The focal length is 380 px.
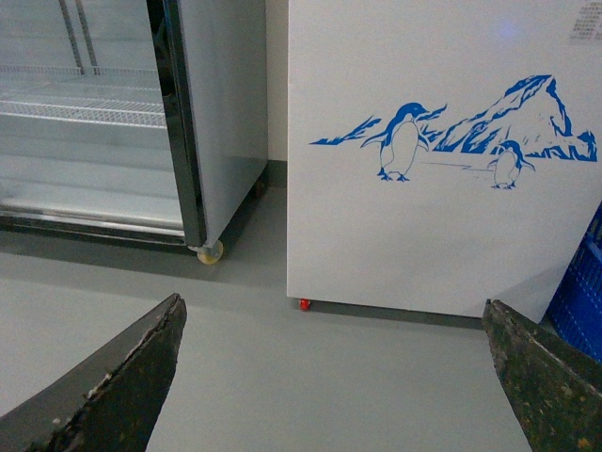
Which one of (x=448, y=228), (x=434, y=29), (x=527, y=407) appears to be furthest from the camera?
(x=448, y=228)

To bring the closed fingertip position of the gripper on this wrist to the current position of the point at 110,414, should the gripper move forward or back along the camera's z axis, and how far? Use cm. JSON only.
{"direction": "back", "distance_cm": 3.3}

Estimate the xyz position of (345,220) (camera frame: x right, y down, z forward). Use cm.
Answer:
(8.2, -2.0, 68.7)

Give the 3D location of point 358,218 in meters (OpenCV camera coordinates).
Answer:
(0.105, -0.023, 0.680)

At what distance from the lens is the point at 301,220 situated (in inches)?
27.71

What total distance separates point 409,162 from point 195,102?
15.25 inches

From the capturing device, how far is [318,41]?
0.539 metres

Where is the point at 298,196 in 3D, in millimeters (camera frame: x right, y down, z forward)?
(-3, -63, 675)

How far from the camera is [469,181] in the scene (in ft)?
1.990

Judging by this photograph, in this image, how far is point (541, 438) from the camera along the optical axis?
7.9 centimetres

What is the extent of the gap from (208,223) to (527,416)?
75.7 cm

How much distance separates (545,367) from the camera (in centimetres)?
7.7

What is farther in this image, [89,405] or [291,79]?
[291,79]

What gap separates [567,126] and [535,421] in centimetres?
60.2

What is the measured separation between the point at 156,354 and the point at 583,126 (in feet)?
2.157

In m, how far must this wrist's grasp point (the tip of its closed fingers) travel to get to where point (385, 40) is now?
0.523

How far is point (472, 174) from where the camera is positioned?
0.600 metres

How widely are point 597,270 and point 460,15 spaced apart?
519mm

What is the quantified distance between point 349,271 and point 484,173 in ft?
0.997

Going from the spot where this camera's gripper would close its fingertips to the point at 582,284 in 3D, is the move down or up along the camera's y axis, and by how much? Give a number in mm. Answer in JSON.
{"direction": "down", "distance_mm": 80}

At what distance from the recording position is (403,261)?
71.6 centimetres

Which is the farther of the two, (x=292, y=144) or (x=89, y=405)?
(x=292, y=144)

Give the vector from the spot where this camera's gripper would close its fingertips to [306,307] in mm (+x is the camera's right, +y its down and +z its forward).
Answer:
(4, 146, 730)

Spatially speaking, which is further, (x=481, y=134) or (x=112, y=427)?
(x=481, y=134)

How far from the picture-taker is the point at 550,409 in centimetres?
7.6

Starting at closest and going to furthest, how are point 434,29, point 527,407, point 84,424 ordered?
point 84,424
point 527,407
point 434,29

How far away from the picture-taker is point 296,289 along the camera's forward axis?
80.4 centimetres
